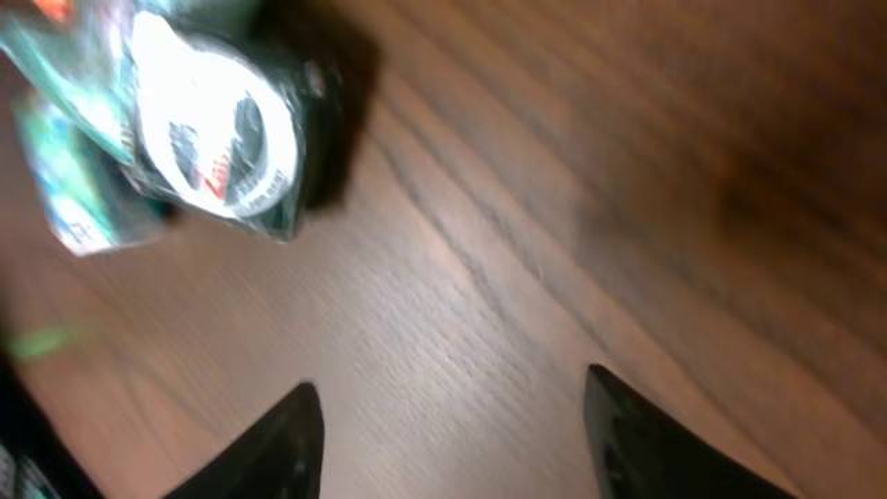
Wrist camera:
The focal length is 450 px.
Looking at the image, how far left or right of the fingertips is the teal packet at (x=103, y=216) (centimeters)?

It's 15.6cm left.

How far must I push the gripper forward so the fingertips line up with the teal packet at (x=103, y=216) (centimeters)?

The teal packet at (x=103, y=216): 12.0cm.

